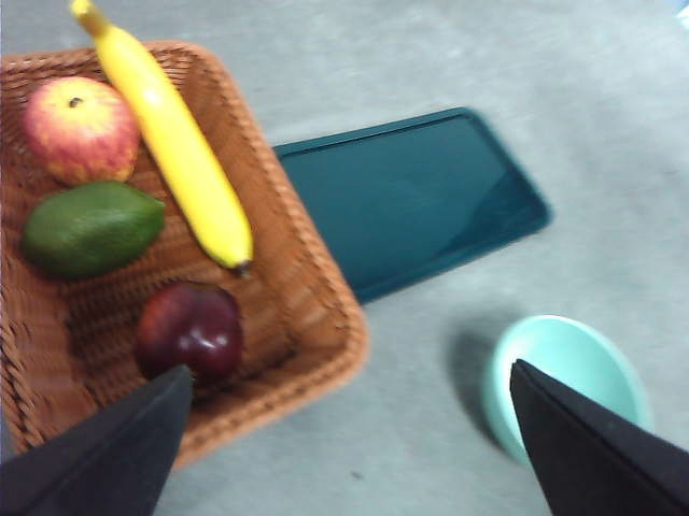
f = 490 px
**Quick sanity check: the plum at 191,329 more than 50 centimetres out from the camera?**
no

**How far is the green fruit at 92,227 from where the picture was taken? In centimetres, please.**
30.1 centimetres

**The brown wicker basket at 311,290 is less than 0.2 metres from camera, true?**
no

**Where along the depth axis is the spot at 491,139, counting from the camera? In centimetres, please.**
54.0 centimetres

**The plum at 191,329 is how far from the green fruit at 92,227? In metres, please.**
0.091 metres

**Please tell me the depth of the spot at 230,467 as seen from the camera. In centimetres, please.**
31.3 centimetres

